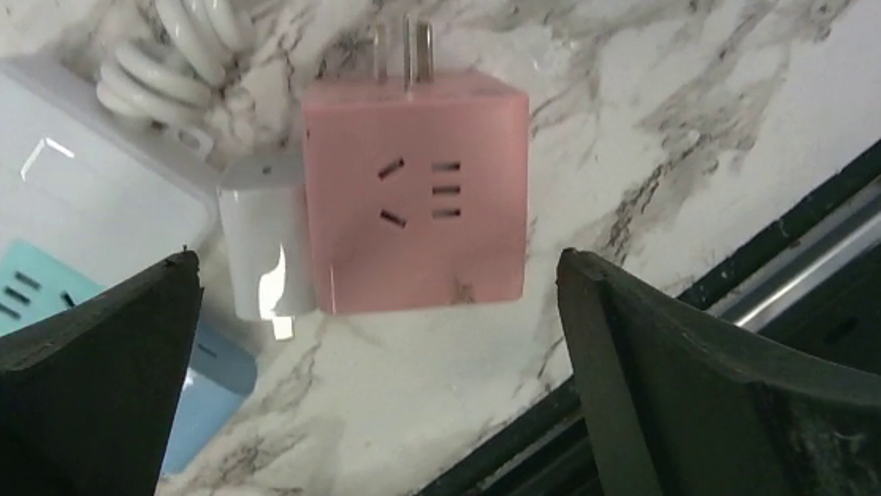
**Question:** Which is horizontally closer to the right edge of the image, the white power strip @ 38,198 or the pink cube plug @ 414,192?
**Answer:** the pink cube plug

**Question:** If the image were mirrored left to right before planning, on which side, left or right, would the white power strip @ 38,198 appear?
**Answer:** right

